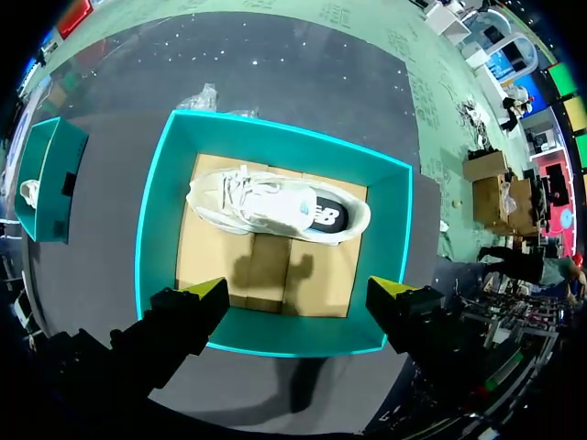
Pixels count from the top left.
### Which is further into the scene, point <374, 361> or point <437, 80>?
point <437, 80>

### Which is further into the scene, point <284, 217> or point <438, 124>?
point <438, 124>

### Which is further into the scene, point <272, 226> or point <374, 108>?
point <374, 108>

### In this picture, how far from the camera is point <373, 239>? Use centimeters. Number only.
34.1

